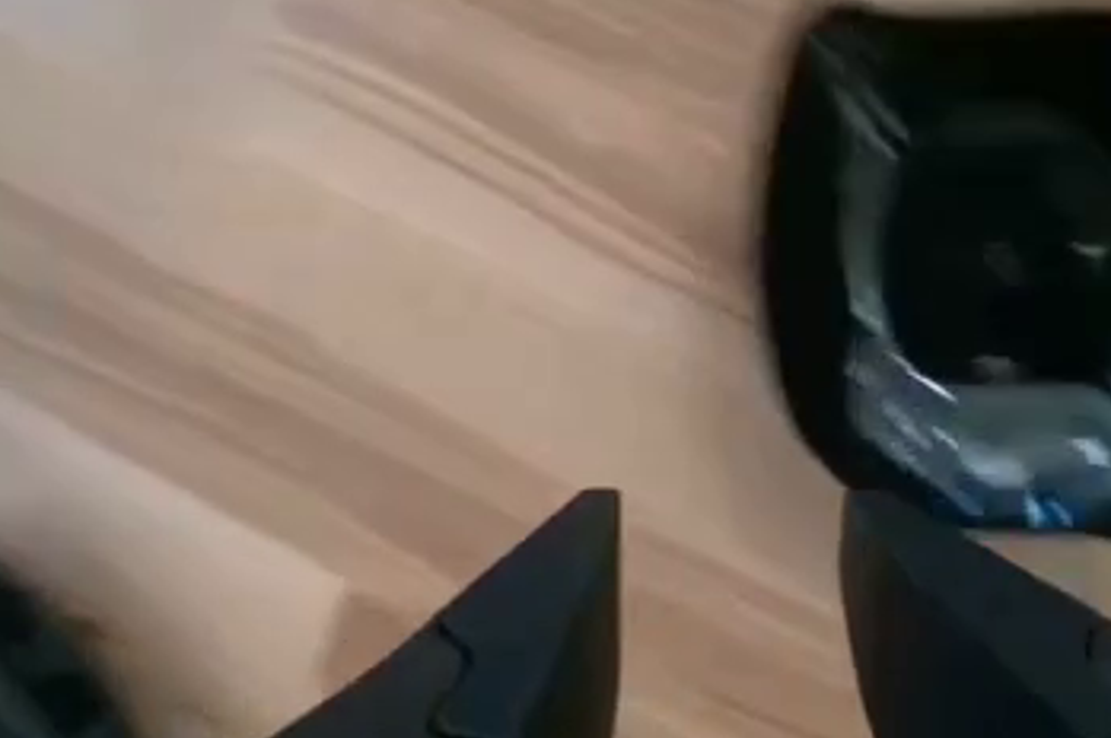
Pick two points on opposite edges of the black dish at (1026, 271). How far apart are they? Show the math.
Actual span ≈ 9.0 cm
Opposite edges: (992, 528), (1057, 10)
Span in pixels = √((1057 - 992)² + (528 - 10)²) = 522 px
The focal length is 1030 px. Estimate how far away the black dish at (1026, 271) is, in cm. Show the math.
Depth = focal length × actual span / span in pixels = 1030 × 9.0 / 522 = 17.8 cm
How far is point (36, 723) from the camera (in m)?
0.256
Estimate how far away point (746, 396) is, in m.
0.213
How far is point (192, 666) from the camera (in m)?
0.268
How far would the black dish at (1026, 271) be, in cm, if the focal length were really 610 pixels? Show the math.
Depth = focal length × actual span / span in pixels = 610 × 9.0 / 522 = 10.5 cm
